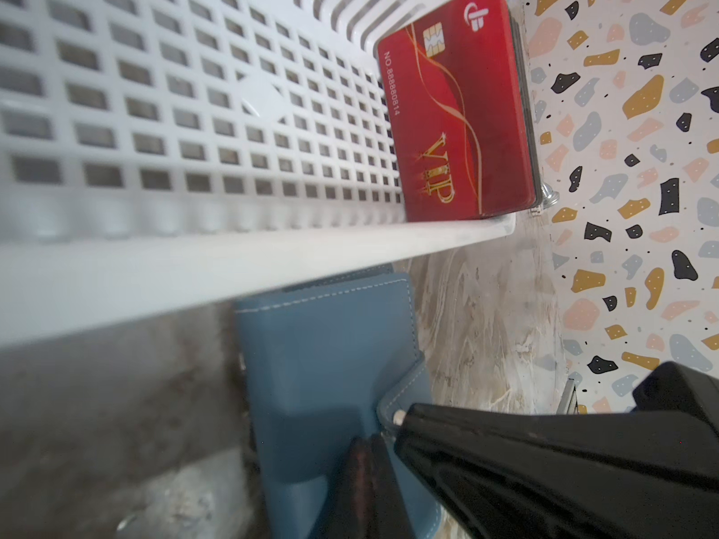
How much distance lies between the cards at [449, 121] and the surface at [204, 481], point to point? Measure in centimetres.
15.2 cm.
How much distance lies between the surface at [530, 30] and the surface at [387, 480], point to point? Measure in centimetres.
78.7 cm.
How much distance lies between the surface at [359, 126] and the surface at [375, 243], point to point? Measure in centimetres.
8.4 cm.
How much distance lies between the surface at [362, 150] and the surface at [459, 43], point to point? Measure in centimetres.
6.0 cm.
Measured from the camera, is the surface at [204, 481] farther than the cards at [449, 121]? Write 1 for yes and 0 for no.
0
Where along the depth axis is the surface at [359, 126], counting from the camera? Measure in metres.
0.133 m.
